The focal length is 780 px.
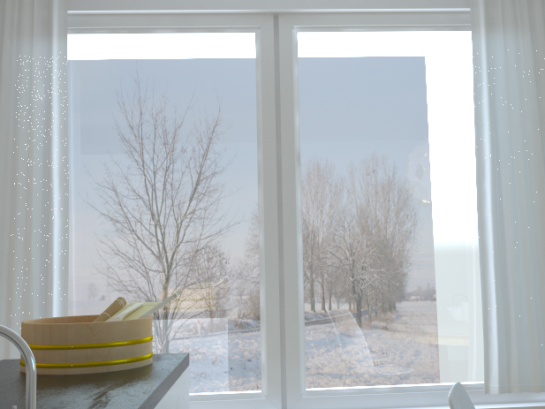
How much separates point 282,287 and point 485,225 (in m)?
1.02

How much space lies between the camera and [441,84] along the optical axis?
12.6ft

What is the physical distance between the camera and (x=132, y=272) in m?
3.78

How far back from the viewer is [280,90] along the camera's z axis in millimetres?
3811

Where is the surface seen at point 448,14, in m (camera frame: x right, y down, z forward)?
(0.88, -0.95, 3.84)

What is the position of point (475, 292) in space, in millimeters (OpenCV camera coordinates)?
(988, 430, 3771)

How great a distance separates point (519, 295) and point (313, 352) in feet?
3.30

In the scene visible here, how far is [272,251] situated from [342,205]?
0.41m

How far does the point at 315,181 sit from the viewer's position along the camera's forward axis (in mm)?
3810

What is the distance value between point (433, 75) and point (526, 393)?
5.26ft

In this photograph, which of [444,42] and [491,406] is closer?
[491,406]

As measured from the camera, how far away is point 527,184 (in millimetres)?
3631

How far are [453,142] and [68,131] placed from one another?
188 centimetres

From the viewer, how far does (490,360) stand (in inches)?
142

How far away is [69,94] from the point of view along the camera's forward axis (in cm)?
384

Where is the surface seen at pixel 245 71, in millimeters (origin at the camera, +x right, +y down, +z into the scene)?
(-135, -660, 3852)

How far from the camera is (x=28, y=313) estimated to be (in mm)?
3566

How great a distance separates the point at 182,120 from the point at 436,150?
49.6 inches

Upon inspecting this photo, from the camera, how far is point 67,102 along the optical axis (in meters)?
3.72

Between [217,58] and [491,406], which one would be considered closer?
[491,406]
